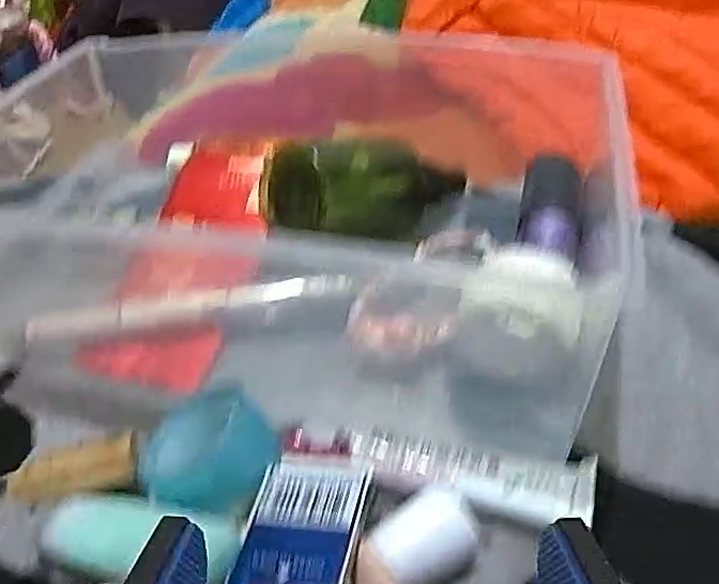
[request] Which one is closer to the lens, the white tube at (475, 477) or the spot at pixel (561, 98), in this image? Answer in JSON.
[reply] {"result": "white tube at (475, 477)"}
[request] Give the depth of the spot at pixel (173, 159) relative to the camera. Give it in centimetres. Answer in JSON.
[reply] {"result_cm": 32.2}
